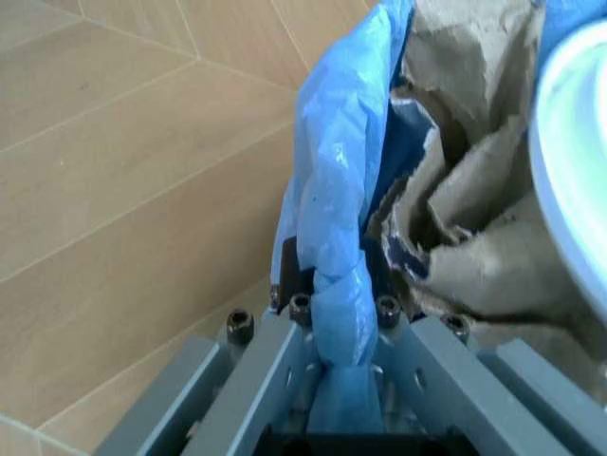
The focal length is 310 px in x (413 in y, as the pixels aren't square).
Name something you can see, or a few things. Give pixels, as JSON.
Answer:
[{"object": "white lid", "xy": [573, 181]}]

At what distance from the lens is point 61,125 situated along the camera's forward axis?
17.34 inches

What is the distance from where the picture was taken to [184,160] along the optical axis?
16.88 inches

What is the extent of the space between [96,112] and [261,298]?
328mm

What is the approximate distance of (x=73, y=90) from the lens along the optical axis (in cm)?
45.9

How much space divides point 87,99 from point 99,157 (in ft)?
0.276

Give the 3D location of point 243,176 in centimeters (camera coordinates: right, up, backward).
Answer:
(-8.1, 5.5, -42.3)

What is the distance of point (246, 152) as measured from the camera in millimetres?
434

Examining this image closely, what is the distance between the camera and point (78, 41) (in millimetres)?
488

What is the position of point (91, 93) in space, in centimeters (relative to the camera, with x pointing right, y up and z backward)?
(-31.8, 15.3, -45.8)

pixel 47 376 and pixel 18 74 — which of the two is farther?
pixel 18 74

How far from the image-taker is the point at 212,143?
437mm

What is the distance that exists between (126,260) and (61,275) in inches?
3.14

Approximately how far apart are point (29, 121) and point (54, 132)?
4.2cm

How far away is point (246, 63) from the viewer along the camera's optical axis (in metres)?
0.482

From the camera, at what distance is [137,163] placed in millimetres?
425

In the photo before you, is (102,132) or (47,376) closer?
(47,376)
